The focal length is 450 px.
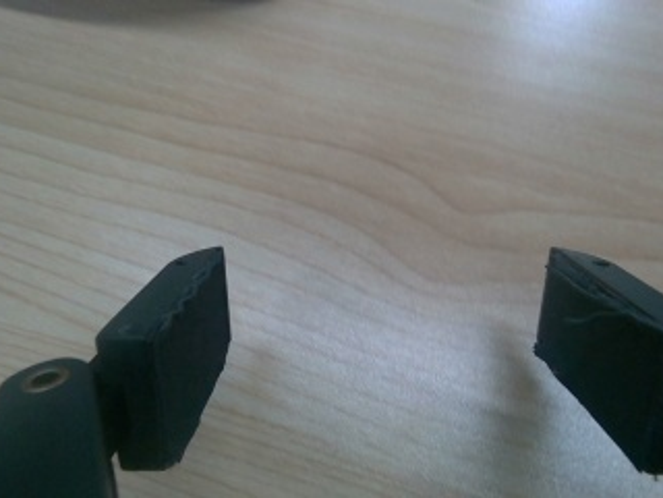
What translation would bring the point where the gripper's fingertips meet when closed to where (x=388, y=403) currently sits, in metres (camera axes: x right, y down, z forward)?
(0.001, 0.031, -0.004)

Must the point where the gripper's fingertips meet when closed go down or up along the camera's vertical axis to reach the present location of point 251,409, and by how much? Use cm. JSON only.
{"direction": "down", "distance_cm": 3.2}

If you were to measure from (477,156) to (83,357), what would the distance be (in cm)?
12.8

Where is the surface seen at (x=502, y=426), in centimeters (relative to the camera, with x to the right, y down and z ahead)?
(4.0, 4.1, 10.3)

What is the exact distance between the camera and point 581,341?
0.257 ft

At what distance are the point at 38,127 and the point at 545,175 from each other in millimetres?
175

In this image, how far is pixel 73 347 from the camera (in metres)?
0.120

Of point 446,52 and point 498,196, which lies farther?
point 446,52

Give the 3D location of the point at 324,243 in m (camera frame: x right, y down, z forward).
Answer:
(-0.002, -0.002, 0.131)

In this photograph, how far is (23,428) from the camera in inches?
2.12

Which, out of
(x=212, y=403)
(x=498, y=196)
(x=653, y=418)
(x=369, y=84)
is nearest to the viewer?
(x=653, y=418)

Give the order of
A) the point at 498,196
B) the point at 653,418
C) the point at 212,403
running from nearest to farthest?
1. the point at 653,418
2. the point at 212,403
3. the point at 498,196

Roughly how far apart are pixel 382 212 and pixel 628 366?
8.0cm

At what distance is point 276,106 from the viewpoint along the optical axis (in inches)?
6.32

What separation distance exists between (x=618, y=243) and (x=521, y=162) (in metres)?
0.037

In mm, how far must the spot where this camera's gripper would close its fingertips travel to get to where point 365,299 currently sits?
12

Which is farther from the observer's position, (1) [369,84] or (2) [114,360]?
(1) [369,84]

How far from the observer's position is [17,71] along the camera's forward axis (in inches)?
7.11

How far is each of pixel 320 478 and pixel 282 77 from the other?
0.134m

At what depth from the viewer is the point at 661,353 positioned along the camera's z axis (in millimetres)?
61

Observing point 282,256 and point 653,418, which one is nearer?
point 653,418

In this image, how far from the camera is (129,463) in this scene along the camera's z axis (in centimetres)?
6.9

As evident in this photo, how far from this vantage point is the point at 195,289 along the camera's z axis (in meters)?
0.079

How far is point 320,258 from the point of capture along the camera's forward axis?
5.08 inches

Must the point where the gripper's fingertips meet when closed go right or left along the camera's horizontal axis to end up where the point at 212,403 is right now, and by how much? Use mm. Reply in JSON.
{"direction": "left", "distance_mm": 41}

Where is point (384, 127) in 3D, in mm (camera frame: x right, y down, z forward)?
(18, -41, 152)

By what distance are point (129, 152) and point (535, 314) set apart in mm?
137
